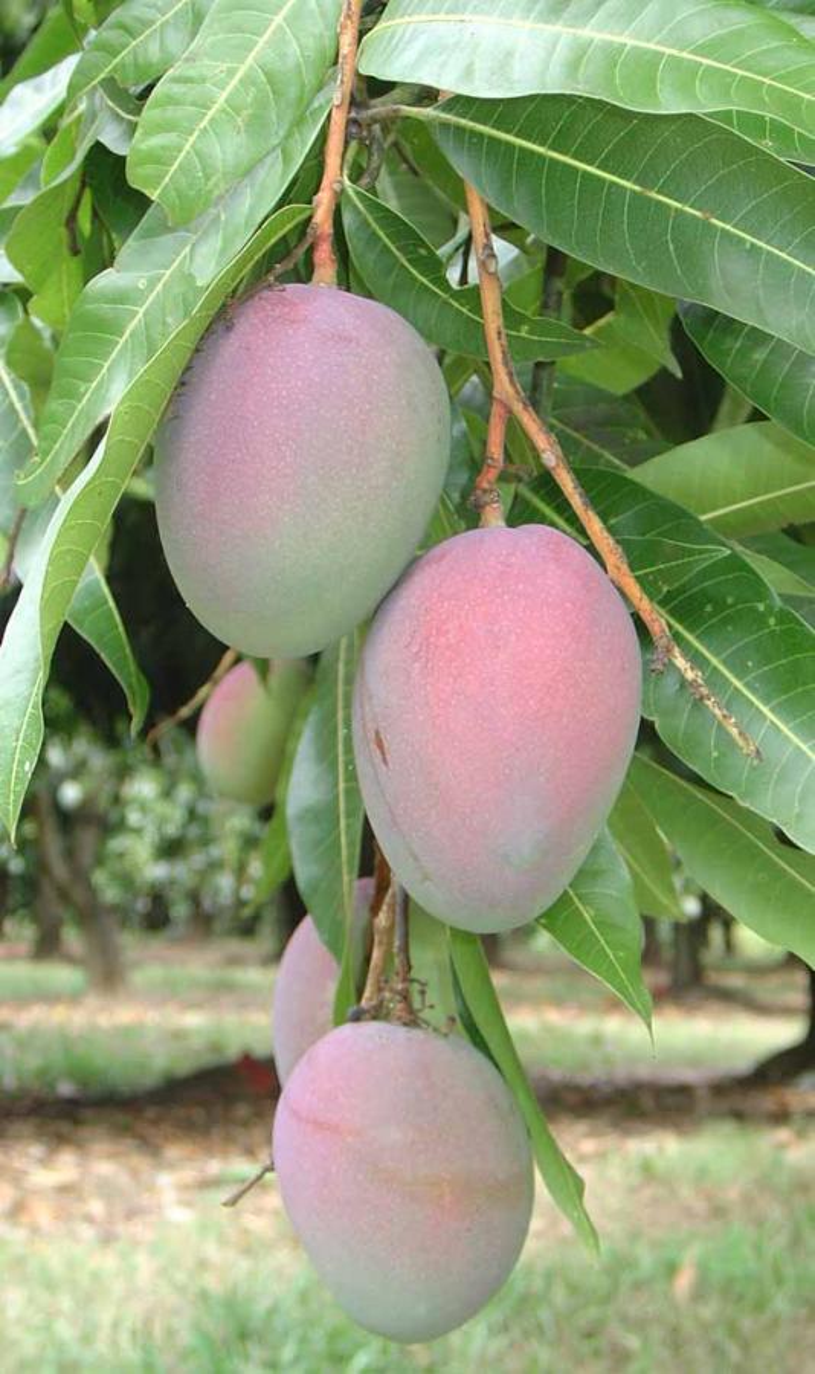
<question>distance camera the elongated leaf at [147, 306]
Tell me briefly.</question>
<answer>It's roughly 757 mm from the lens.</answer>
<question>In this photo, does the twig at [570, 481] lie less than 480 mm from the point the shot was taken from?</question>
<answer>no</answer>
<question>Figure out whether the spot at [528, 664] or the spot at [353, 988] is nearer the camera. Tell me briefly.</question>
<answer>The spot at [528, 664].</answer>
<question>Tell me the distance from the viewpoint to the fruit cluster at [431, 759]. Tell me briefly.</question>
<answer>Roughly 733 mm from the viewpoint.</answer>
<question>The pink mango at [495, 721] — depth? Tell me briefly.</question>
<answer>Depth: 725 mm.</answer>
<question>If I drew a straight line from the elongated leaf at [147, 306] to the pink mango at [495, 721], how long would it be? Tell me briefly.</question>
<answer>About 168 mm.</answer>
